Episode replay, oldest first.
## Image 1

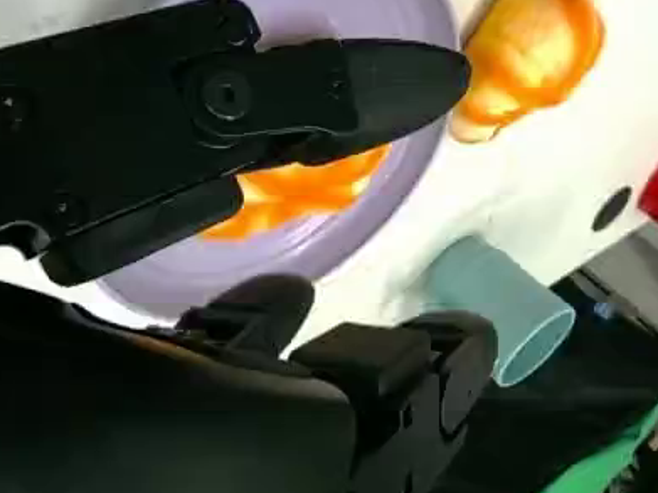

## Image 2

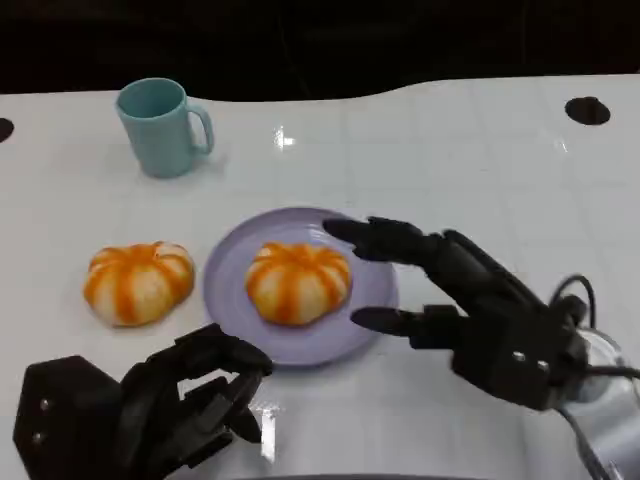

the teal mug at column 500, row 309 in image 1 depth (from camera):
18.0 inches
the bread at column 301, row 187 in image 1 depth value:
11.9 inches
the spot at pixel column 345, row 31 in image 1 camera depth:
11.4 inches
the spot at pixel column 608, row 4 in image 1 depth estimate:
16.4 inches
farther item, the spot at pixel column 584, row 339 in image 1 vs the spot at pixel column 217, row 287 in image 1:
the spot at pixel column 584, row 339 in image 1
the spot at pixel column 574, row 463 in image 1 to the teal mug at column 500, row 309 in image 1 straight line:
22.6 inches
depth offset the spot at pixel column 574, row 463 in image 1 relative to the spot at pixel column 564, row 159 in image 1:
15.4 inches
